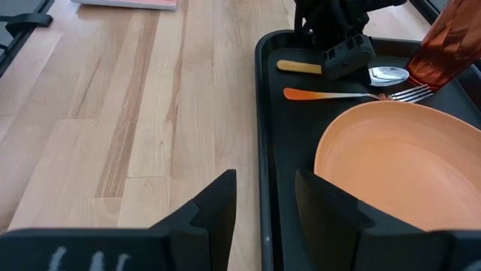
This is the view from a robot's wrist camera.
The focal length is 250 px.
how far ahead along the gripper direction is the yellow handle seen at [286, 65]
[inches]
11.1 inches
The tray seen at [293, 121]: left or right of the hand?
right
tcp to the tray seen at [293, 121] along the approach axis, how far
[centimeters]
20.3 centimeters
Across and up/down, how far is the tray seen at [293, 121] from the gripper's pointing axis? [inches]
right by 2.1 inches / down by 1.4 inches
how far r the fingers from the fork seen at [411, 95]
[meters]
0.353 meters
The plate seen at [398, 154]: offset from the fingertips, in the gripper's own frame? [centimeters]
right by 17.7 centimeters / down by 6.6 centimeters / forward by 17.0 centimeters
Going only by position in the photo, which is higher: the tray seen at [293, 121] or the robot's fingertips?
the tray seen at [293, 121]
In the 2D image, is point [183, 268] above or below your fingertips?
below
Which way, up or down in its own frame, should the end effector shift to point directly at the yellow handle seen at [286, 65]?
up
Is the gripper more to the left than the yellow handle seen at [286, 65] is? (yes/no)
yes
